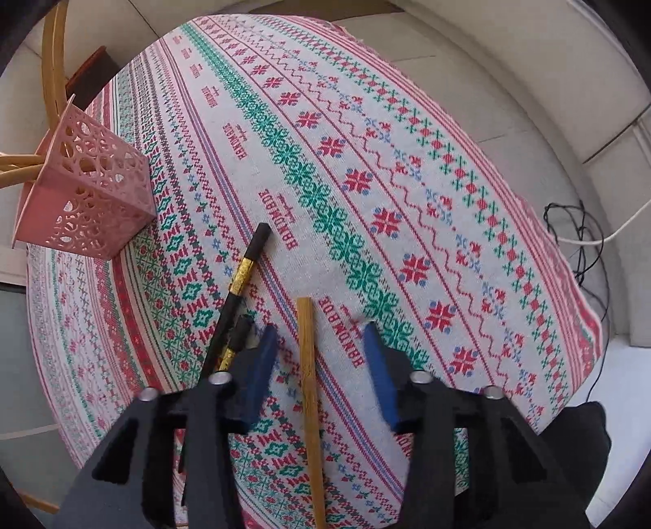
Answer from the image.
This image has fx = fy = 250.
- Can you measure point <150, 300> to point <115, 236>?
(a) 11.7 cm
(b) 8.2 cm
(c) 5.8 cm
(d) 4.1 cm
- c
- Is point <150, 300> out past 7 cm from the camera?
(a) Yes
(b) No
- a
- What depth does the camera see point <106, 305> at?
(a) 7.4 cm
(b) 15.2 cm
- b
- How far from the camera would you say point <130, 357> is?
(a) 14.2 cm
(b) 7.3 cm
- a
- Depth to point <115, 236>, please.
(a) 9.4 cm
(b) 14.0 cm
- b
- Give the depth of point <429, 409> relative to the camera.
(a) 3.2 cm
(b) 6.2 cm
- b
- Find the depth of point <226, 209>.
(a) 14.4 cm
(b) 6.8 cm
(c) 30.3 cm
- a
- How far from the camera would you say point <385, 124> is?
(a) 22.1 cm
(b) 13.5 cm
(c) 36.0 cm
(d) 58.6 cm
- b
